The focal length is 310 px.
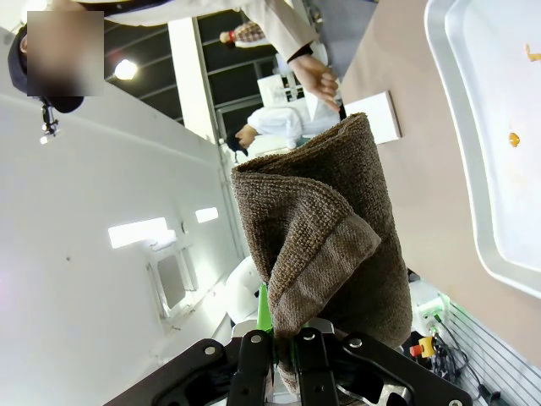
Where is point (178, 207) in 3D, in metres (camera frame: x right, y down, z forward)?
(-1.179, -0.030, 3.881)

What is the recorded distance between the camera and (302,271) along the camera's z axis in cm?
11.4

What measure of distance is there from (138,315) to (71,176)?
1.295 metres

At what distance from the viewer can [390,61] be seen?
0.547m

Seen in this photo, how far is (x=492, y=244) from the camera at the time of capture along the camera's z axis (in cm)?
32.7

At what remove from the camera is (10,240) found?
1.325 m

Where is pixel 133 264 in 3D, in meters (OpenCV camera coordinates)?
(-1.239, 0.495, 2.601)

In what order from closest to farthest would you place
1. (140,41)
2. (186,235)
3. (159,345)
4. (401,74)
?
1. (401,74)
2. (159,345)
3. (186,235)
4. (140,41)

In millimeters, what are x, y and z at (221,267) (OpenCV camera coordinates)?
(-786, 927, 4865)

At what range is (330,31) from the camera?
138.68 inches

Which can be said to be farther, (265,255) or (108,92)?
(108,92)

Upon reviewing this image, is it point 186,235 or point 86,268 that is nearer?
point 86,268

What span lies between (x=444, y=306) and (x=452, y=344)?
12.7 centimetres

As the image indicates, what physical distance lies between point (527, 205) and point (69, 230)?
7.760ft

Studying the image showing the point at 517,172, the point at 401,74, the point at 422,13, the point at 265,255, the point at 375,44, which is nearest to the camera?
the point at 265,255

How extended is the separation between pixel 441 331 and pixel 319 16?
4.428 m

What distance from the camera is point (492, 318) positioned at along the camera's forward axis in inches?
13.95

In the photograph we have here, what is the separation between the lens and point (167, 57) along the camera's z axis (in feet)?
17.666

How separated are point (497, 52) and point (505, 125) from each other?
0.271 feet

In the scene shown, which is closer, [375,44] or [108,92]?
[375,44]

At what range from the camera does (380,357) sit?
0.088 metres

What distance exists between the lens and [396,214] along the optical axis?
78.5 centimetres

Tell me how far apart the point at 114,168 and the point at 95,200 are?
0.482m
